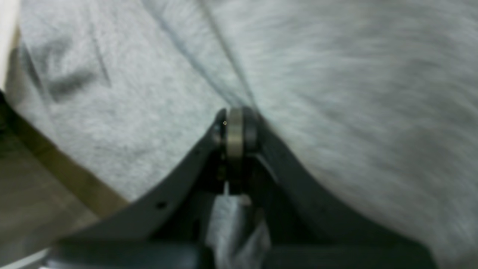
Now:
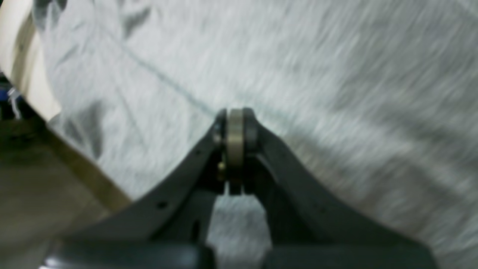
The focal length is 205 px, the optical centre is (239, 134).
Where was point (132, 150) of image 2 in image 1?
[91, 118]
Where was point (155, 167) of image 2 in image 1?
[122, 137]
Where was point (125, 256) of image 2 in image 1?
on the gripper
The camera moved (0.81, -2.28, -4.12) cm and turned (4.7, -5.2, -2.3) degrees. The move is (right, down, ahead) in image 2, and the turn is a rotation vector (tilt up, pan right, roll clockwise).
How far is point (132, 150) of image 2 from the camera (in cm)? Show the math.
Match in image 1: (91, 118)
Lens distortion: small
With the camera's turn undone = (91, 118) rotated by (-4.7, 5.2, 2.3) degrees = (119, 130)
Parallax in y = 130 - 150 = -20 px
Pixels from centre = 130 - 134 = -4 px
Depth = (focal length × move down - pixels from centre × move ahead) / parallax = (205 × (-2.28) - (-4) × (-4.12)) / (-20) = (-467.4 - 16.48) / (-20) = -483.88 / (-20) = 24.2 cm
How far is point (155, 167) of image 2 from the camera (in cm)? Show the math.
Match in image 1: (122, 137)
Lens distortion: small
With the camera's turn undone = (122, 137) rotated by (-4.7, 5.2, 2.3) degrees = (145, 149)
Parallax in y = 149 - 167 = -18 px
Pixels from centre = 149 - 134 = 15 px
Depth = (focal length × move down - pixels from centre × move ahead) / parallax = (205 × (-2.28) - 15 × (-4.12)) / (-18) = (-467.4 - (-61.8)) / (-18) = -405.6 / (-18) = 22.5 cm
